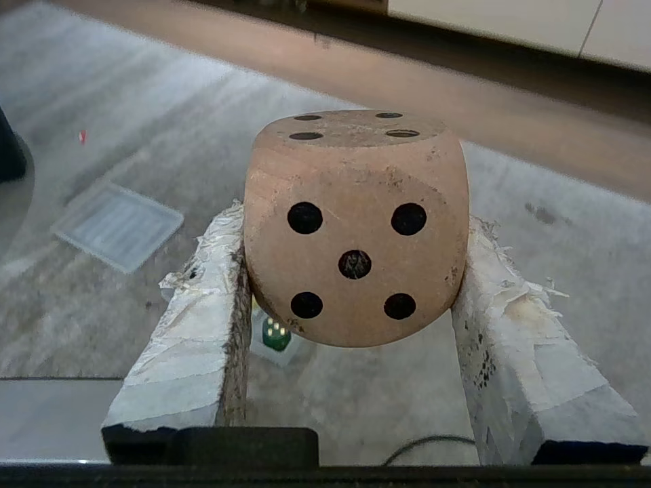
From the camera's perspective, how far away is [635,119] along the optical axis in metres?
1.194

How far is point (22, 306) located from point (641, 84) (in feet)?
5.627

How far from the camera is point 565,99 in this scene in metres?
1.269

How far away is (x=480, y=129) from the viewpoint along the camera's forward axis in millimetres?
1195

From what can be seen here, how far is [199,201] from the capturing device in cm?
104.9

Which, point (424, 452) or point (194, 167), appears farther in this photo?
point (194, 167)

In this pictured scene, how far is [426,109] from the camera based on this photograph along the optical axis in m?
1.267

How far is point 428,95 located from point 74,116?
3.574 feet

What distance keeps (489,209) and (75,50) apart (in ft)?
5.221

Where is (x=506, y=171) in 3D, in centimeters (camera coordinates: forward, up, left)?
(107.7, 17.6, -44.0)

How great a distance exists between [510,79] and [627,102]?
12.64 inches

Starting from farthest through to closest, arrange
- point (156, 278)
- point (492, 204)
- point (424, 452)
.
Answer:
point (492, 204) → point (156, 278) → point (424, 452)

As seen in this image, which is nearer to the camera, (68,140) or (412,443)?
(412,443)

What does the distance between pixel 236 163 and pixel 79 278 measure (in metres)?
0.465

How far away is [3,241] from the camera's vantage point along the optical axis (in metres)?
0.990

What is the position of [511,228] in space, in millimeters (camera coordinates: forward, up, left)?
(959, 34, -402)

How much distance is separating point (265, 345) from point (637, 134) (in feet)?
3.601

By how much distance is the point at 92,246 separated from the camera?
0.969 meters

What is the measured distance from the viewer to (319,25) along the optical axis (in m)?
1.648

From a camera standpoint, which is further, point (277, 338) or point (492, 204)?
point (492, 204)

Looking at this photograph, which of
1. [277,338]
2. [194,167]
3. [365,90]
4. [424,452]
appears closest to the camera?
[424,452]

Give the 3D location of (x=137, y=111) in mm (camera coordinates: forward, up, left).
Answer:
(1315, 407, 581)

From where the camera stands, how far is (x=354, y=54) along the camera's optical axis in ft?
4.893
